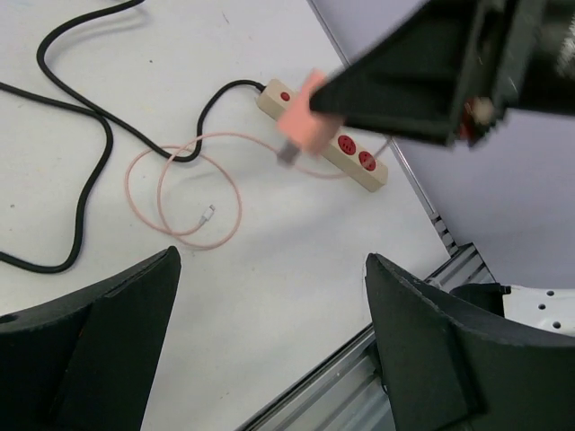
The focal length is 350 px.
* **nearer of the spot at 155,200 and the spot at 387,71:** the spot at 387,71
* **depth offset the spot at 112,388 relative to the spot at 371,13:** -636 mm
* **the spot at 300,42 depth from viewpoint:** 666 mm
